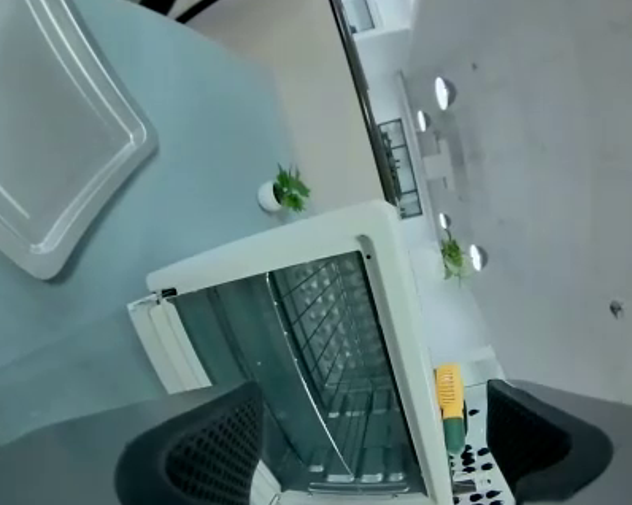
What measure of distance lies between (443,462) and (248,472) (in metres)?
0.217

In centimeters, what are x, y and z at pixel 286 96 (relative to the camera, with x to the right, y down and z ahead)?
(-10.8, -48.2, 69.5)

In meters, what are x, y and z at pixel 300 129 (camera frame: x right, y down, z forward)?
(-0.057, -0.380, 0.718)

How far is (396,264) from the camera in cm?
14.6

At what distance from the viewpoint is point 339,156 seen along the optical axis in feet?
2.346

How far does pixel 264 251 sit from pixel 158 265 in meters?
0.175

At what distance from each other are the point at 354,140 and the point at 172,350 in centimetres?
68.1

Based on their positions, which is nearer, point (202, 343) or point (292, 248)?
point (292, 248)

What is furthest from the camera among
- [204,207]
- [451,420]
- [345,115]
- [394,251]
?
[345,115]

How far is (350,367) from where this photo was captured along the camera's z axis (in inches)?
18.09

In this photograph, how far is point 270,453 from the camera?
28.9cm

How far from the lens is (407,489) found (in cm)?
20.6

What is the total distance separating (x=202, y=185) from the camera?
0.367 meters

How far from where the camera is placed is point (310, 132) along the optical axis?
2.343 ft

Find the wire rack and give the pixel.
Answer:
(332, 340)

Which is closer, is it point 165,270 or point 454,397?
point 165,270

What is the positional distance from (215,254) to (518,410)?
20.5 centimetres

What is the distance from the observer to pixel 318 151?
72.8cm
